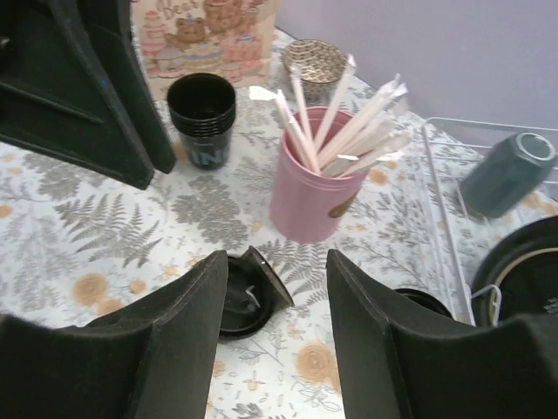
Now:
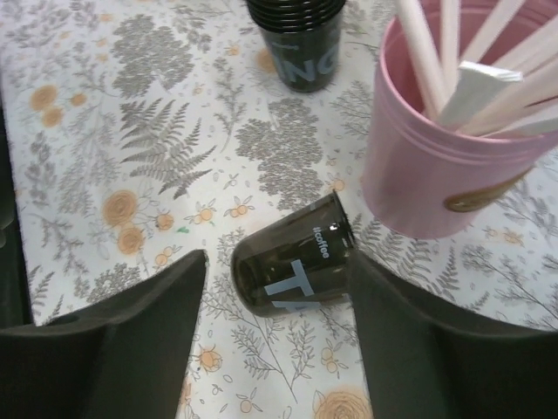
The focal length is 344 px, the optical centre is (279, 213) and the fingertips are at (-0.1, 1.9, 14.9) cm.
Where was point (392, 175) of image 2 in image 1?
[297, 207]
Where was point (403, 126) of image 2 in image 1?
[304, 179]
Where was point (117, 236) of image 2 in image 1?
[97, 312]
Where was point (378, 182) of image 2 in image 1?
[286, 214]
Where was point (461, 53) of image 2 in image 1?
[313, 138]
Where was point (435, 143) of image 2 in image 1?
[320, 184]
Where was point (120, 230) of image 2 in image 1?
[98, 306]
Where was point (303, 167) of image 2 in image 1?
[230, 219]
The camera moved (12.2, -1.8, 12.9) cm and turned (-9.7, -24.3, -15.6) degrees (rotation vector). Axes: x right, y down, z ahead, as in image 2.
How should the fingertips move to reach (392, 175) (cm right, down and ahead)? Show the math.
Match in image 1: (297, 207)
Lens distortion: small
Without the rotation = (297, 207) rotated by (9.7, 24.3, 15.6) degrees = (467, 171)
Parallax in x = 467 - 392 = 75 px
Pixels from centre = 467 - 279 = 188 px
Depth = (focal length × move right - pixels from centre × move ahead) / parallax = (344 × 12.2 - 188 × 12.9) / 75 = (4196.8 - 2425.2) / 75 = 1771.6 / 75 = 23.6 cm
Right of the camera = (x - centre x) × depth / focal length = (392 - 279) × 23.6 / 344 = 7.8 cm
Down from the camera = (y - centre y) × depth / focal length = (175 - 213) × 23.6 / 344 = -2.6 cm
Offset = (right, down, depth) - fingertips = (7.8, -2.6, 23.6) - (-0.1, 1.9, 14.9) = (7.9, -4.5, 8.7) cm
Between the fingers? no
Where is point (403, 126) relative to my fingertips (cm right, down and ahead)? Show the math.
Match in image 1: (304, 179)
Lens distortion: small
Without the rotation = (304, 179) rotated by (9.7, 24.3, 15.6) degrees = (487, 141)
Parallax in x = 487 - 403 = 84 px
Pixels from centre = 487 - 279 = 208 px
Depth = (focal length × move right - pixels from centre × move ahead) / parallax = (344 × 12.2 - 208 × 12.9) / 84 = (4196.8 - 2683.2) / 84 = 1513.6 / 84 = 18.0 cm
Right of the camera = (x - centre x) × depth / focal length = (403 - 279) × 18.0 / 344 = 6.5 cm
Down from the camera = (y - centre y) × depth / focal length = (126 - 213) × 18.0 / 344 = -4.6 cm
Offset = (right, down, depth) - fingertips = (6.5, -4.6, 18.0) - (-0.1, 1.9, 14.9) = (6.6, -6.5, 3.1) cm
Between the fingers? no
